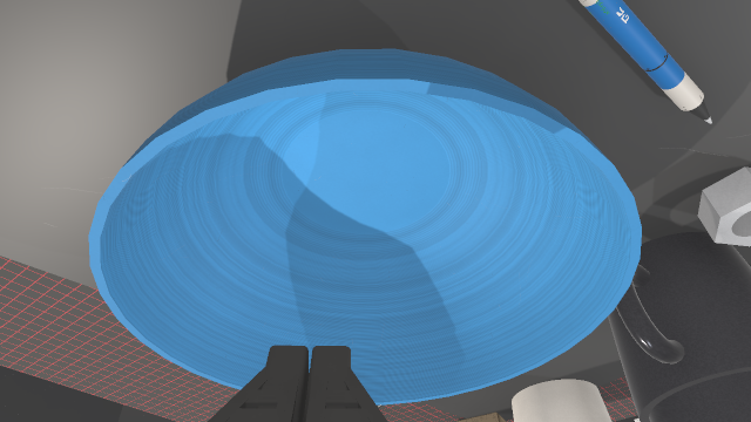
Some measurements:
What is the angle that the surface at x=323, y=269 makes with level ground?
38°
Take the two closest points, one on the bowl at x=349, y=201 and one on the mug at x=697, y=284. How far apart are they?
0.031 meters
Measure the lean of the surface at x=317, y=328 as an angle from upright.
32°
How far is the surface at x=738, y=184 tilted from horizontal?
90°
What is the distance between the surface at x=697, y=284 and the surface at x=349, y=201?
0.163 meters
